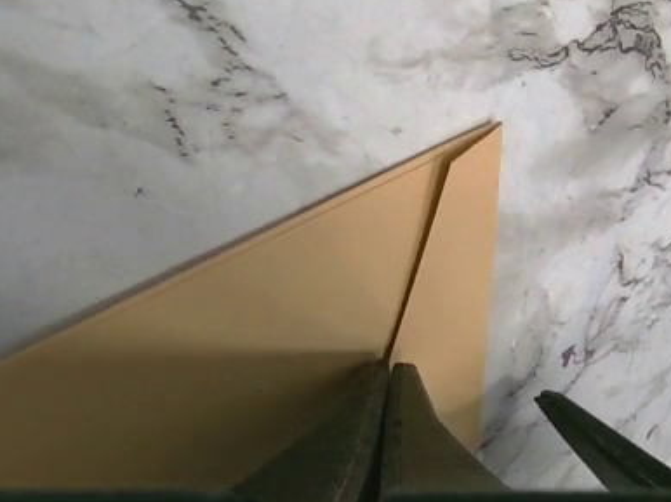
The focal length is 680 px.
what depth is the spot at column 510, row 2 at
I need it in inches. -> ~5.1 inches
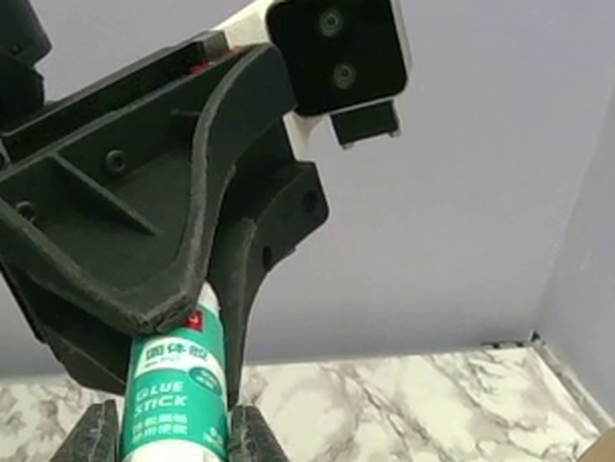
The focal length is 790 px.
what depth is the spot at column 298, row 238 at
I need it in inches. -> ~10.0 inches
